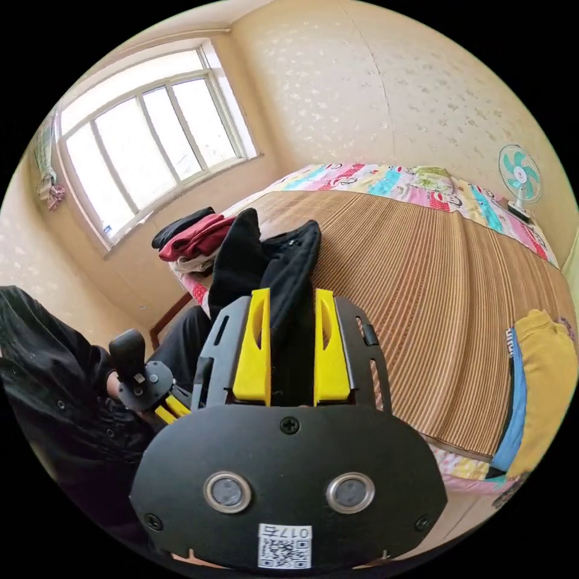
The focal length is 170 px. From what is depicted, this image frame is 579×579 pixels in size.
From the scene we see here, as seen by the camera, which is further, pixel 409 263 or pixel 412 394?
pixel 409 263

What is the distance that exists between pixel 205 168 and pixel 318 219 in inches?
60.33

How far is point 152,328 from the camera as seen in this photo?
1.334 m

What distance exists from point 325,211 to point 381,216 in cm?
22.7

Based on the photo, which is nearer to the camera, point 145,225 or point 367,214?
point 367,214

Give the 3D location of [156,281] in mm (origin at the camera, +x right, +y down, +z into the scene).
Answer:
(-1225, -128, 1256)

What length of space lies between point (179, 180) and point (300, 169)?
1238 mm

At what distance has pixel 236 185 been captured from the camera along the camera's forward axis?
1.416m

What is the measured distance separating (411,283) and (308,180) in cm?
109.0

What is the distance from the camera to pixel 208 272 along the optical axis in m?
0.585

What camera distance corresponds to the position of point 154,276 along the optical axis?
1.226 m

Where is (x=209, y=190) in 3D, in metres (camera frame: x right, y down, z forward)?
(-0.746, -0.968, 1.272)

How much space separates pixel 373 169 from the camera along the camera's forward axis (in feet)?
3.134

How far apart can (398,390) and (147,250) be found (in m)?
1.745

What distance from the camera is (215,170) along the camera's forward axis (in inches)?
50.16

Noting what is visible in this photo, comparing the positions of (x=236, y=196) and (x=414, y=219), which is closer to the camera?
(x=414, y=219)

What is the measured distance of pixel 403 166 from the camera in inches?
35.13

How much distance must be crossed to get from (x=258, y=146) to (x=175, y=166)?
0.874 metres

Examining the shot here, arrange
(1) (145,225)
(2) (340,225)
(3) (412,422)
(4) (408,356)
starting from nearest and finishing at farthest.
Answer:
(3) (412,422), (4) (408,356), (2) (340,225), (1) (145,225)

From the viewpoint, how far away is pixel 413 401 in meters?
0.196

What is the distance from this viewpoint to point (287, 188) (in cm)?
103.4

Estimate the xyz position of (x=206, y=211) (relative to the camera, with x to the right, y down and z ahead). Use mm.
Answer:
(-425, -425, 730)

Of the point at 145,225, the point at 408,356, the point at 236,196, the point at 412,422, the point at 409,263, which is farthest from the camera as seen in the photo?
the point at 236,196
